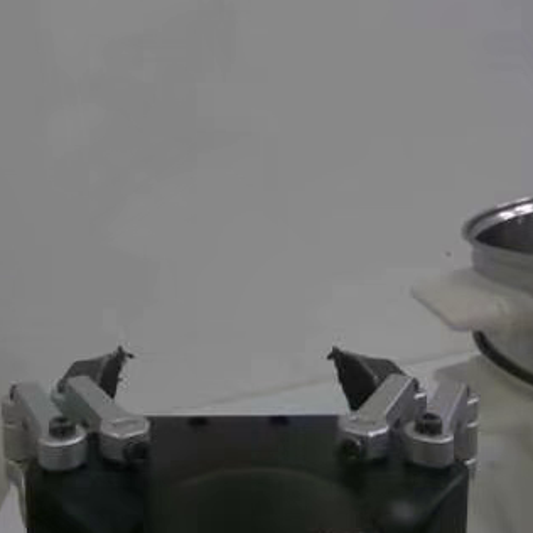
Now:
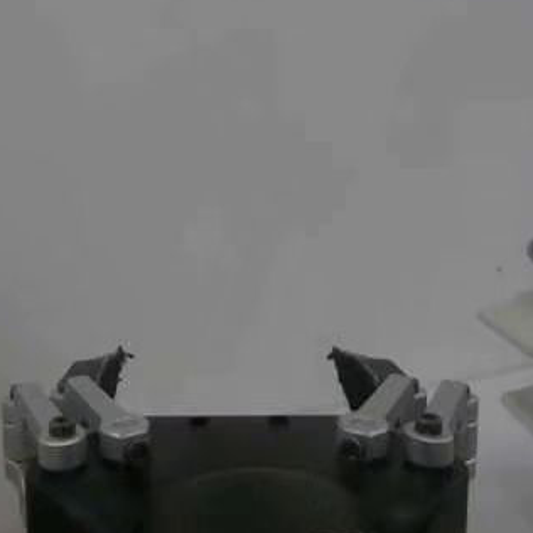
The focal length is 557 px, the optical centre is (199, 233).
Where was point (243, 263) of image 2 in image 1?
[196, 245]
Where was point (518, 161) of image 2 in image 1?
[469, 148]
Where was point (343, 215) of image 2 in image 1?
[296, 198]
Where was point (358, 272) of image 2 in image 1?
[310, 255]
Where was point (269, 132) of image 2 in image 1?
[223, 113]
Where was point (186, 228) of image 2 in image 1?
[138, 209]
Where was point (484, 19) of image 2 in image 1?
[439, 5]
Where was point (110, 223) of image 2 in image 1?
[60, 202]
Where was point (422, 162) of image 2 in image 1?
[375, 147]
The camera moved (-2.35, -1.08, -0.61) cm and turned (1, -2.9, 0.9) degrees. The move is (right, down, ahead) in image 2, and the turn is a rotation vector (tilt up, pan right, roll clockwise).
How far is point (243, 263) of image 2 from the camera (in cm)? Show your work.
Same point in image 1: (196, 245)
Lens distortion: small
Without the rotation = (196, 245) rotated by (-1, 2.9, -0.9) degrees = (224, 255)
Parallax in x = 224 − 243 = -19 px
Pixels from centre = 224 − 199 = 25 px
Depth = (focal length × move right − pixels from centre × move ahead) / parallax = (557 × (-2.35) − 25 × (-0.61)) / (-19) = (-1308.95 − (-15.25)) / (-19) = -1293.7 / (-19) = 68.1 cm
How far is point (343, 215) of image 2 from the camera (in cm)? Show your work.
Same point in image 1: (296, 198)
Lens distortion: small
Without the rotation = (296, 198) rotated by (-1, 2.9, -0.9) degrees = (325, 206)
Parallax in x = 325 − 343 = -18 px
Pixels from centre = 325 − 199 = 126 px
Depth = (focal length × move right − pixels from centre × move ahead) / parallax = (557 × (-2.35) − 126 × (-0.61)) / (-18) = (-1308.95 − (-76.86)) / (-18) = -1232.09 / (-18) = 68.4 cm
